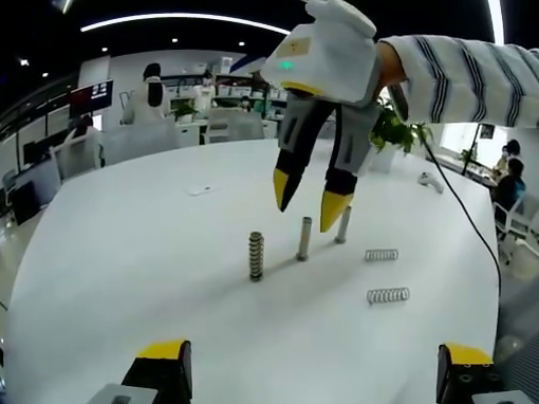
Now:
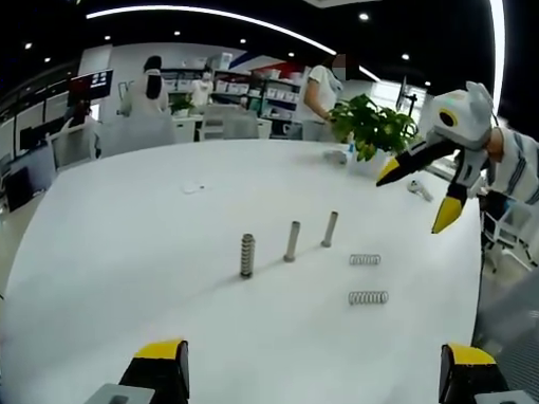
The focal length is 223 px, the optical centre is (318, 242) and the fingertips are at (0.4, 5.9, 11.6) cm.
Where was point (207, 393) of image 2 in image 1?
[212, 395]
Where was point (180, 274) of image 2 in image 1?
[185, 277]
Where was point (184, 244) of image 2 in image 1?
[189, 247]
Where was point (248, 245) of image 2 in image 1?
[257, 244]
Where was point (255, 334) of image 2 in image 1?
[266, 340]
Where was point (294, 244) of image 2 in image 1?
[306, 242]
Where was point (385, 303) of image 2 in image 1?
[406, 301]
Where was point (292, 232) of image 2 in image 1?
[303, 228]
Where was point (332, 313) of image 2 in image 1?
[346, 313]
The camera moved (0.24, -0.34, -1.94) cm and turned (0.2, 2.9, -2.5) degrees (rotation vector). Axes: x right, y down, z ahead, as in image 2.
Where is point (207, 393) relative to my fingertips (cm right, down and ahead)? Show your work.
In image 1: (212, 395)
Lens distortion: too large to triangulate
Estimated depth: about 13.5 cm
Right of the camera: about -9.1 cm
Down from the camera: about 12.4 cm
Offset = (right, down, depth) - fingertips = (-9.1, 12.4, 13.5) - (0.4, 5.9, 11.6) = (-9.5, 6.5, 1.9) cm
Between the fingers? no
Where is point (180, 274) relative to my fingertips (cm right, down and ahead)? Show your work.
In image 1: (185, 277)
Lens distortion: too large to triangulate
Estimated depth: about 23.6 cm
Right of the camera: about -17.1 cm
Down from the camera: about 4.0 cm
Offset = (right, down, depth) - fingertips = (-17.1, 4.0, 23.6) - (0.4, 5.9, 11.6) = (-17.5, -1.9, 12.0) cm
Between the fingers? no
